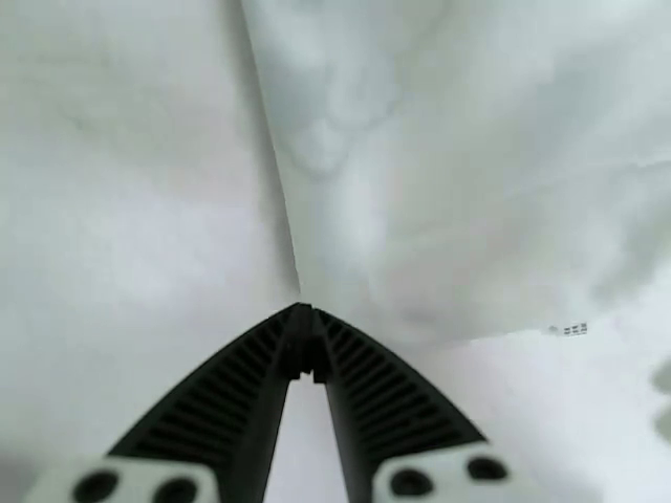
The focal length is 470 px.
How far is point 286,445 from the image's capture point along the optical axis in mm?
224

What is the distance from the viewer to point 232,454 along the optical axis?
0.082 metres

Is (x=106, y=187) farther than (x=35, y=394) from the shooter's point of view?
No

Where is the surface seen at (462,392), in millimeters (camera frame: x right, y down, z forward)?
(58, 65, 217)

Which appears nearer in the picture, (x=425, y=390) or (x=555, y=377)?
(x=425, y=390)

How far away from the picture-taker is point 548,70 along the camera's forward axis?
168 mm

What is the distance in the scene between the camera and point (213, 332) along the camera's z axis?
200 mm

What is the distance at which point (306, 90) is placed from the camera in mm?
166

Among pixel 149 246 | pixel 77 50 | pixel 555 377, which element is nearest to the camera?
pixel 77 50

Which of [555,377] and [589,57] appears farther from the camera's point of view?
[555,377]

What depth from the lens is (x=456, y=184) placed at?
0.593ft

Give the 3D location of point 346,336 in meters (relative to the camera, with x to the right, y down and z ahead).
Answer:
(0.003, 0.022, 0.119)

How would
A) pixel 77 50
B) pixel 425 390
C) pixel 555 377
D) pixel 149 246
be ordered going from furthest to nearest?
pixel 555 377, pixel 149 246, pixel 77 50, pixel 425 390

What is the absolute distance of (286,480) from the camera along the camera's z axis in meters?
0.231

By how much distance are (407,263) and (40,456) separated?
190 mm

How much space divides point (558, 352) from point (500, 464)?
0.152 metres

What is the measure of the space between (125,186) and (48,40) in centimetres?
5.2

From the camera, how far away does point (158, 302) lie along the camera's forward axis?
19.3cm

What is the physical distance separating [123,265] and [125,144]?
48mm

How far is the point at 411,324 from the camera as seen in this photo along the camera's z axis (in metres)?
0.202

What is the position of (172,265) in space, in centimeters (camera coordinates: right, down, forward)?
(-6.4, 0.6, 18.7)

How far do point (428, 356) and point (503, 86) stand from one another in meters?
0.114

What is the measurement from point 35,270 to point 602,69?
0.224 m
